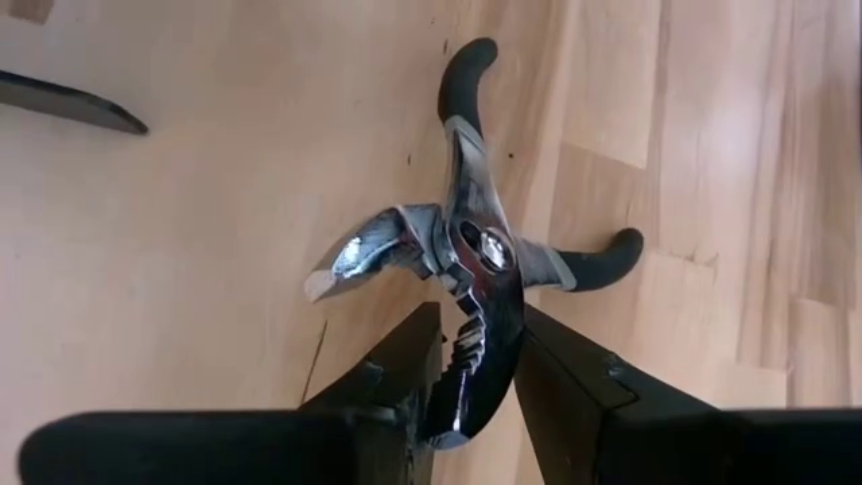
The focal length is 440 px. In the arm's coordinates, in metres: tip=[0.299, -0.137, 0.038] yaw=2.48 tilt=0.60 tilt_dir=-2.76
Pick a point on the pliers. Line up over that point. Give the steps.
Pliers: pixel (474, 353)
Going straight down, the gripper lands at: (425, 322)
Error right in the image ≈ -0.010 m (measured parallel to the ground, though from here the point appears right of the landing spot)
Error up in the image ≈ -0.007 m
Image right, in the arm's axes = (cos(yaw), sin(yaw)) = (cos(2.48), sin(2.48)) = (-0.789, 0.614)
Image up, in the arm's axes = (-sin(yaw), cos(yaw)) = (-0.614, -0.789)
Move = error right * image right + error up * image up = -0.010 * (-0.789, 0.614) + (-0.007) * (-0.614, -0.789) = (0.012, -0.001) m
Goal = tip + move = (0.299, -0.137) + (0.012, -0.001) = (0.311, -0.138) m
Distance to move = sqrt(0.012^2 + (-0.001)^2) = 0.012 m
Lined up already (within 0.02 m)? 0.012 < 0.02, so yes
